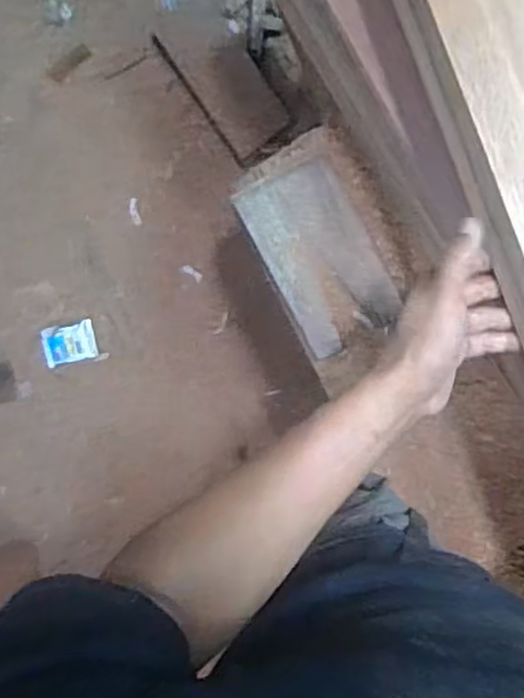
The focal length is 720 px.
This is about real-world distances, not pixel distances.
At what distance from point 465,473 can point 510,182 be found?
39.5cm

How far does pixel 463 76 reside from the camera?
534mm

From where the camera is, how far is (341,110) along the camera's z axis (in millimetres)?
830

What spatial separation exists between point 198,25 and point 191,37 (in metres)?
0.024

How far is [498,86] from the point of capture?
21.33 inches

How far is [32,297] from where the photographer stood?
1.485 meters

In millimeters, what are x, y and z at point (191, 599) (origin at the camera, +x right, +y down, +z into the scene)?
(-44, 157, 439)

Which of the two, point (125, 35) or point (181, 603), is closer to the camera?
point (181, 603)

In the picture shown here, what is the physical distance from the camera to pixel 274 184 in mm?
822

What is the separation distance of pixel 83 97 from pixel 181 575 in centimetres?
122.8

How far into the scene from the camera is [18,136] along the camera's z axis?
58.10 inches

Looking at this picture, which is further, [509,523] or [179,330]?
[179,330]

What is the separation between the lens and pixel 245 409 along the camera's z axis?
1.375m

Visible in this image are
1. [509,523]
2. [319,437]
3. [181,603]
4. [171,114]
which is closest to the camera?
[181,603]

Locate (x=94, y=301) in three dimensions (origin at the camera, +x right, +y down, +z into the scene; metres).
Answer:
(-0.337, -0.091, 1.480)

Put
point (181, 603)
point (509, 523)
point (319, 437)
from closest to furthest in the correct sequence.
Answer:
point (181, 603)
point (319, 437)
point (509, 523)

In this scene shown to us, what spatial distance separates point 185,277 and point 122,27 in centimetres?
47.6

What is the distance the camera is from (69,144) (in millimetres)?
1472

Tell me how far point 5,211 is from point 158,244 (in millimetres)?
314

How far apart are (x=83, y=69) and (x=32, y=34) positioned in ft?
0.375

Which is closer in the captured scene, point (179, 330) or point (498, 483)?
point (498, 483)

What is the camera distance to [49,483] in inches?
61.81

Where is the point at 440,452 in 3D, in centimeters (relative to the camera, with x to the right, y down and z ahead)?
(20.8, 12.2, 82.8)
